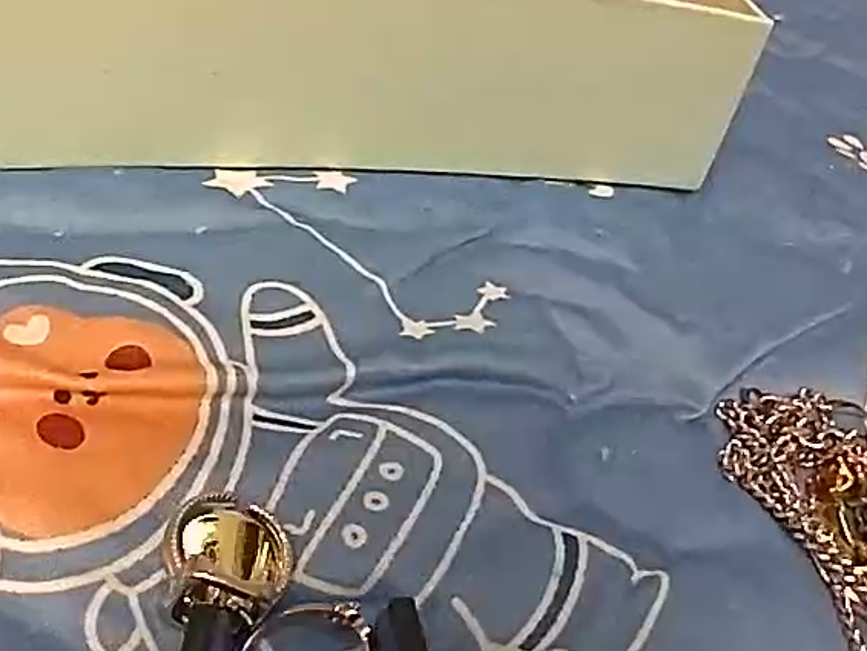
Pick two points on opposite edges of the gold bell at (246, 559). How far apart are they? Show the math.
Actual span ≈ 1.8 cm
Endpoints: (164, 559), (293, 559)
Span in pixels = 293 - 164 = 129 px
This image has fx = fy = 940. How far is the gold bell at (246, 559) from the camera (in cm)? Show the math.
Distance = focal length · actual span / span in pixels = 940 · 1.8 / 129 = 13.1 cm
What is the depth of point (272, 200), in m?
0.187
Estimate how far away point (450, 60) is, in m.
0.181
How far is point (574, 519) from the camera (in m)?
0.143
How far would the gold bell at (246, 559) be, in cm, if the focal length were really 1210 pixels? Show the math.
Distance = focal length · actual span / span in pixels = 1210 · 1.8 / 129 = 16.9 cm
